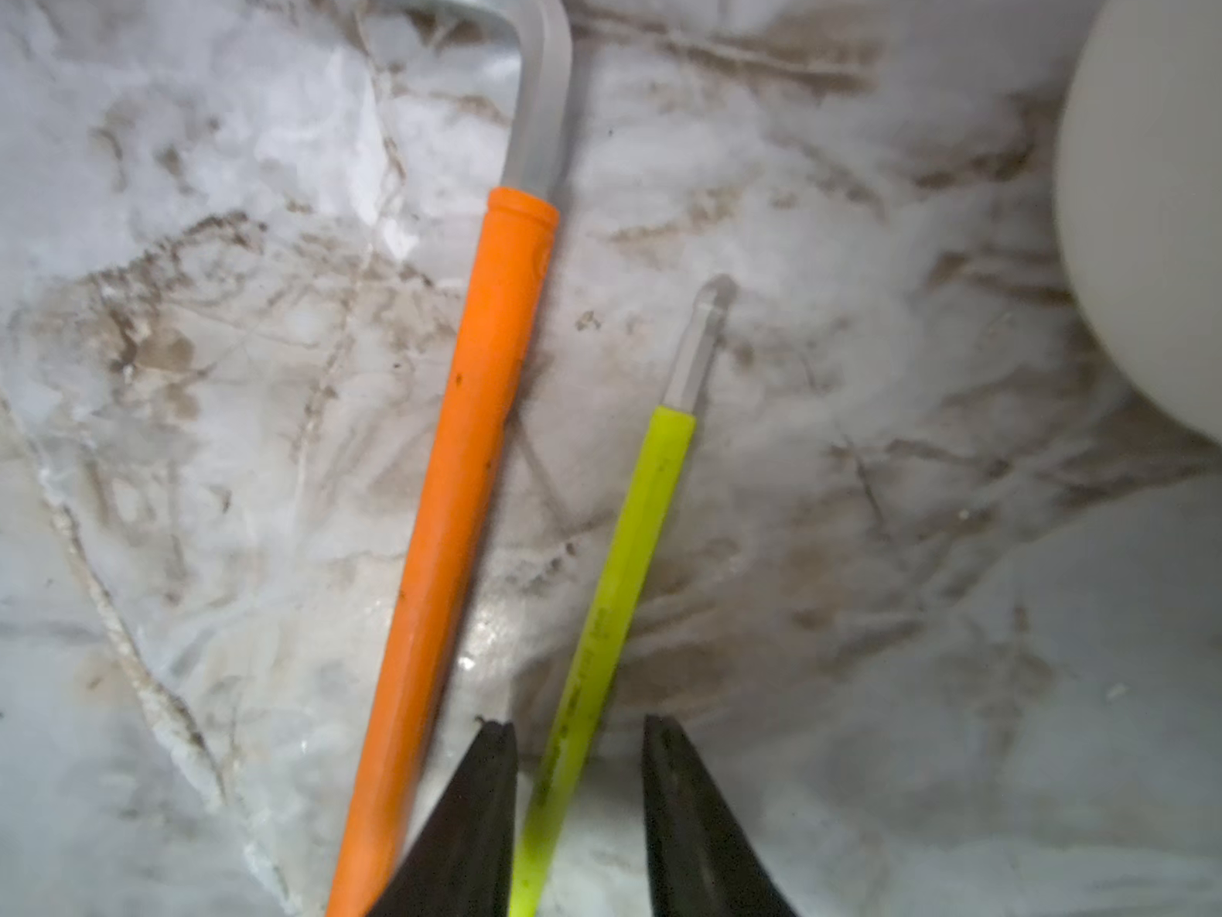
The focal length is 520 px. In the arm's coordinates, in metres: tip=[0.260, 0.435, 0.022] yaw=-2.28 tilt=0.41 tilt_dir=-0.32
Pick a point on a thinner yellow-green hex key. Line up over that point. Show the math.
Thinner yellow-green hex key: pixel (622, 567)
Spot straight below the gripper: (586, 746)
Offset right in the image ≈ 0.007 m
Offset up in the image ≈ 0.032 m
Image right, in the arm's axes = (cos(yaw), sin(yaw)) = (cos(-2.28), sin(-2.28)) = (-0.651, -0.759)
Image up, in the arm's axes = (-sin(yaw), cos(yaw)) = (0.759, -0.651)
Move = offset right · image right + offset up · image up = 0.007 · (-0.651, -0.759) + 0.032 · (0.759, -0.651) = (0.020, -0.026) m
New position = tip + move = (0.260, 0.435) + (0.020, -0.026) = (0.280, 0.409) m
Length of the move = √(0.020² + (-0.026)²) = 0.033 m
Lined up before the move (within 0.02 m)? 0.033 ≥ 0.02, so no
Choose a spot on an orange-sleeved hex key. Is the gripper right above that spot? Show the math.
Orange-sleeved hex key: pixel (470, 470)
Spot straight below the gripper: (586, 746)
Offset right in the image ≈ -0.018 m
Offset up in the image ≈ 0.048 m
Image right, in the arm's axes = (cos(yaw), sin(yaw)) = (cos(-2.28), sin(-2.28)) = (-0.651, -0.759)
Image up, in the arm's axes = (-sin(yaw), cos(yaw)) = (0.759, -0.651)
Move = offset right · image right + offset up · image up = -0.018 · (-0.651, -0.759) + 0.048 · (0.759, -0.651) = (0.048, -0.018) m
New position = tip + move = (0.260, 0.435) + (0.048, -0.018) = (0.308, 0.417) m
Length of the move = √(0.048² + (-0.018)²) = 0.051 m
Lined up (within 0.02 m)? 0.051 ≥ 0.02, so no
